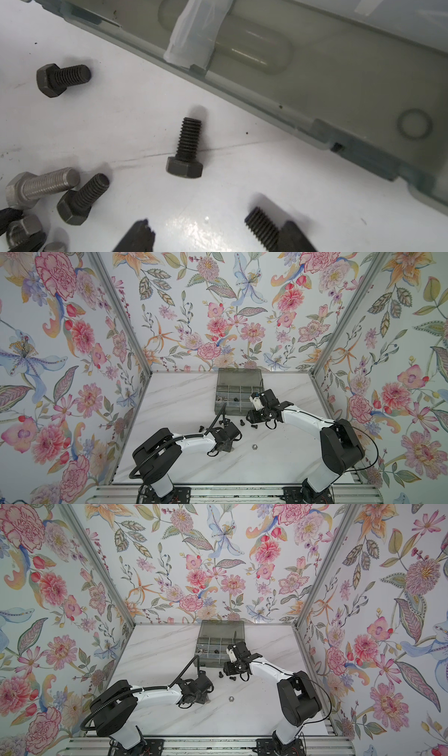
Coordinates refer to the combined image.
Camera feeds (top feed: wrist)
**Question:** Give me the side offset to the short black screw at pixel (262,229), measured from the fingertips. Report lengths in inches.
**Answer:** 1.2 in to the right

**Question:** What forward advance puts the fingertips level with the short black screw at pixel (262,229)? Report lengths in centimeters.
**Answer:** 3.3 cm

